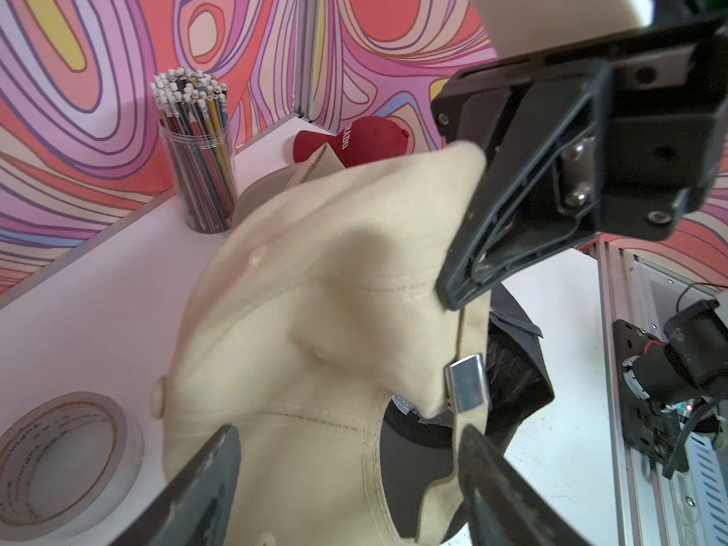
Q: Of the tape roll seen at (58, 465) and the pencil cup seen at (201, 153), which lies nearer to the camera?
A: tape roll
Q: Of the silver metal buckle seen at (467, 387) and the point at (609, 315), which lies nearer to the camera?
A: silver metal buckle seen at (467, 387)
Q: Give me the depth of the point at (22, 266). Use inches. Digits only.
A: 14.3
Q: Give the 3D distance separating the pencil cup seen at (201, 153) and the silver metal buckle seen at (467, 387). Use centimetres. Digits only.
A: 38.2
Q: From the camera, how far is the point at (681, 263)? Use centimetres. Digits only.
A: 64.2
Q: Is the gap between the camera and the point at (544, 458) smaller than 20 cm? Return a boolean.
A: False
